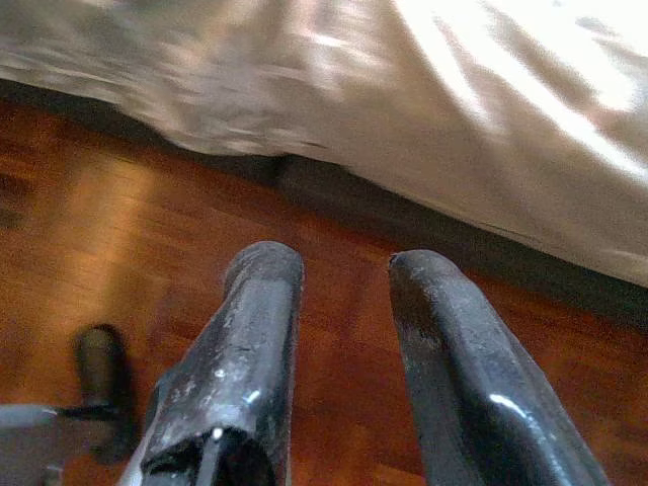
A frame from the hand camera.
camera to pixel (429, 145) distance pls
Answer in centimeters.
32.6 centimeters
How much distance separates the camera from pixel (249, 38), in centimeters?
27.9 centimeters
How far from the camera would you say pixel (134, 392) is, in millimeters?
660 millimeters
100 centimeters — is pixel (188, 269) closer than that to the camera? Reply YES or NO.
YES
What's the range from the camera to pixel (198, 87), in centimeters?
33.2 centimeters
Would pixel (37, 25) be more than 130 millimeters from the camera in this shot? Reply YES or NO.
YES
